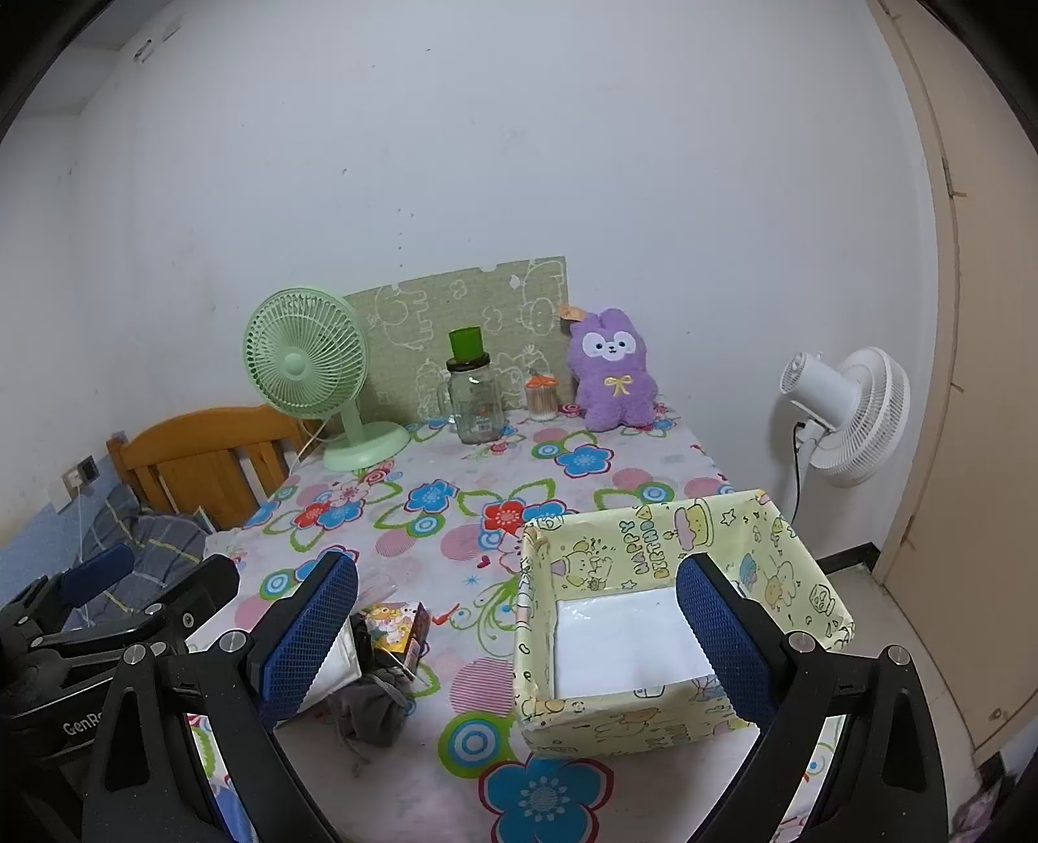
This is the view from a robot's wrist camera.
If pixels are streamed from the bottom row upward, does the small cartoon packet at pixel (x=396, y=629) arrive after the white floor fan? No.
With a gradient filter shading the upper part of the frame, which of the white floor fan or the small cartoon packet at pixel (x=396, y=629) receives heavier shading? The white floor fan.
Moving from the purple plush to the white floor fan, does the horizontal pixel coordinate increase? Yes.
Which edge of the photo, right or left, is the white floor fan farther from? Left.
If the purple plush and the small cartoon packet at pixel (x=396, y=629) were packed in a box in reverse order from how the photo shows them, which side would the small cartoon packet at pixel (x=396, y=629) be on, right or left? Right.
